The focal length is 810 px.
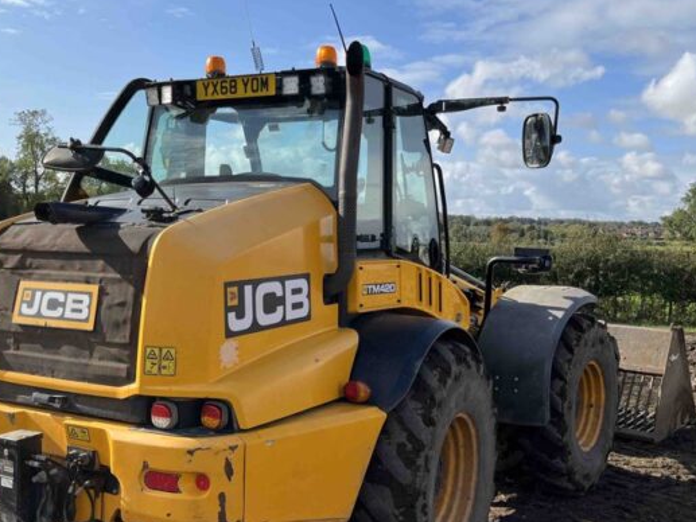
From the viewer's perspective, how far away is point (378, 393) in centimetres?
336

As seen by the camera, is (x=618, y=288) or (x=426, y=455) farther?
(x=618, y=288)

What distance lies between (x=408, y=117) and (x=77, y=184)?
6.15 ft

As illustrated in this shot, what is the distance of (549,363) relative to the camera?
16.0ft

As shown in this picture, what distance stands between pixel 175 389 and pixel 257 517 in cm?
55

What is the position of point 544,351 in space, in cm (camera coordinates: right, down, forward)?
(117, 54, 491)

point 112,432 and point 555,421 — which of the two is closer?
point 112,432

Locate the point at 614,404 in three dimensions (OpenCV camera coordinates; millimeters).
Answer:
(1926, 1040, 5962)

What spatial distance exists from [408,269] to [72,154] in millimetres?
1733

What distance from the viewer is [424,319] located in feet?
12.6

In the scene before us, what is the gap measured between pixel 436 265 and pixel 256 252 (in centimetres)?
177

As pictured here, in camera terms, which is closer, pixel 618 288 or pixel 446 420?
pixel 446 420

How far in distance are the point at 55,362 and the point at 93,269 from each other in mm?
415

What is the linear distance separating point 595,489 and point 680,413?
2.17 m

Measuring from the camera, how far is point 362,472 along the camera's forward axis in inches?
129

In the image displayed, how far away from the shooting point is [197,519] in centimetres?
280

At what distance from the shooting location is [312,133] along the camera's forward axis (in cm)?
393

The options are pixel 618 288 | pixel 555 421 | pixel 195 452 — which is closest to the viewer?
pixel 195 452

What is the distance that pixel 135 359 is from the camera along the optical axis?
3006 mm

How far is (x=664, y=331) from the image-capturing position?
7.40 metres

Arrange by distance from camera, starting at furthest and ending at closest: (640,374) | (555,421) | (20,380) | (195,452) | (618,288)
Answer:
(618,288) → (640,374) → (555,421) → (20,380) → (195,452)

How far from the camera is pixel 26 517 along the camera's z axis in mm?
2922

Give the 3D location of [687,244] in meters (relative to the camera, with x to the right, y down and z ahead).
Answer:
(8.88, -0.44, 21.82)
